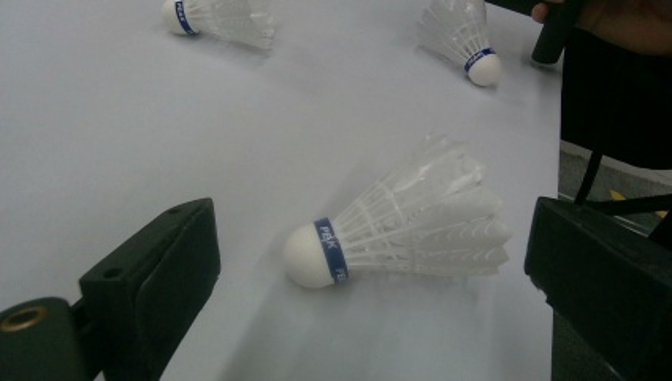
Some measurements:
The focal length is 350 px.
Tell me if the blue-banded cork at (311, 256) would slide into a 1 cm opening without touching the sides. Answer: Nope.
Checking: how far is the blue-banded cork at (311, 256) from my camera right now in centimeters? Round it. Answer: 13
